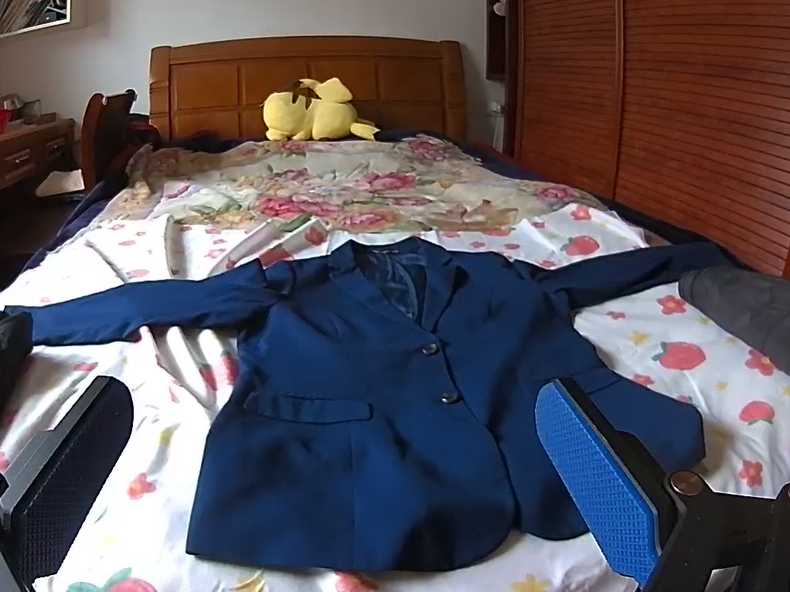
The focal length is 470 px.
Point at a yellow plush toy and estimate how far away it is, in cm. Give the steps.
Pixel: (323, 117)
Edge pixels: (263, 109), (354, 108)
Size in the image = √((354 − 263)² + (109 − 108)²) = 91 px
Actual size ≈ 36.0 cm
Distance from the camera = focal length × actual size / size in the image = 470 × 36.0 / 91 = 185.9 cm
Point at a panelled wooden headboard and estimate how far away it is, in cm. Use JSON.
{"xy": [405, 82], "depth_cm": 205.5}
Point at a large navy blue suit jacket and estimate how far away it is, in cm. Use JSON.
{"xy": [375, 434], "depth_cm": 38.2}
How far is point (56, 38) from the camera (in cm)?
180.5
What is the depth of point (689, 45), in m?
0.83
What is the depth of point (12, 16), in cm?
156.5
